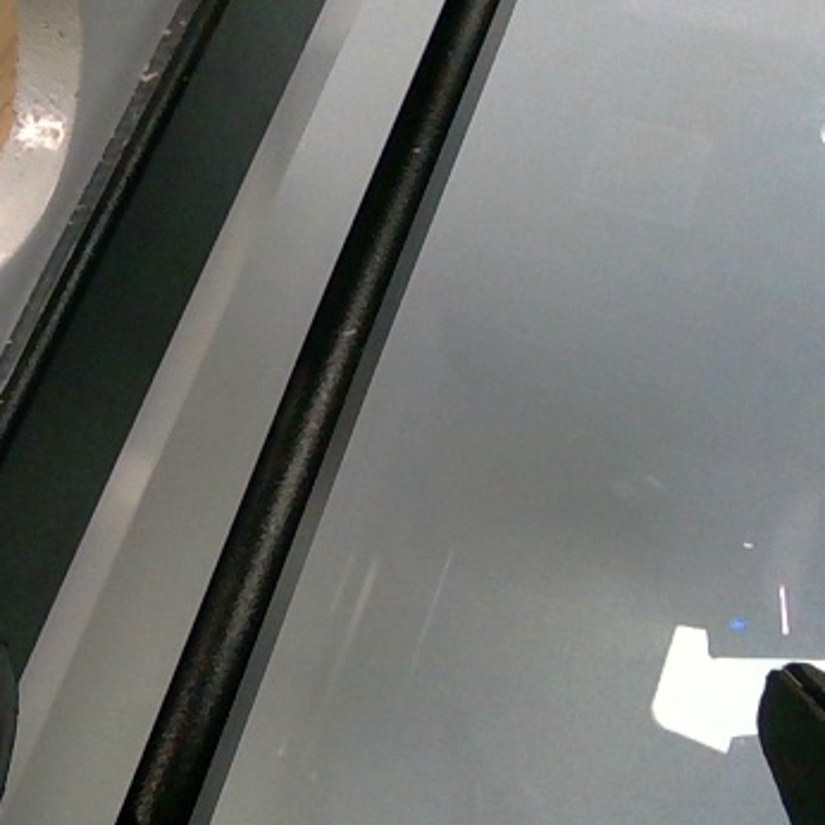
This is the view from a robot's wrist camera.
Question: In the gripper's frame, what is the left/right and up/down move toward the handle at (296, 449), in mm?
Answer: Move the gripper 9 mm left and 22 mm up.

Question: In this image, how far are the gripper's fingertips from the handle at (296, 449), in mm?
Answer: It's 27 mm.

